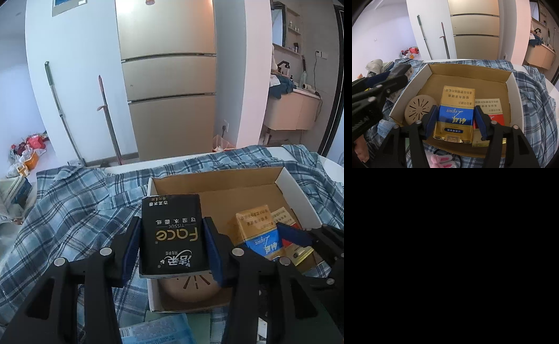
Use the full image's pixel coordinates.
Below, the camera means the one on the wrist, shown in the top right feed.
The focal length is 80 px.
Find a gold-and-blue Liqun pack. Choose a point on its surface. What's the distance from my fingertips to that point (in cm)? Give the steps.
Where the fingertips would meet: at (455, 108), depth ~ 12.9 cm
Gold-and-blue Liqun pack: at (455, 113), depth ~ 11.0 cm
Ahead = object depth - fingertip depth = 11.0 - 12.9 = -1.9 cm
Right of the fingertips ~ 0.0 cm
Down from the fingertips ~ 0.3 cm
Straight-line distance = sqrt(ahead**2 + right**2 + down**2) = sqrt((-1.9)**2 + 0.0**2 + 0.3**2) = 1.9 cm
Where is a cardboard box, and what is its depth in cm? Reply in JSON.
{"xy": [512, 82], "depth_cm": 14.8}
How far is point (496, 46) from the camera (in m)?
0.748
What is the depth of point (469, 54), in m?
0.911
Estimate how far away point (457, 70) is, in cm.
21.2
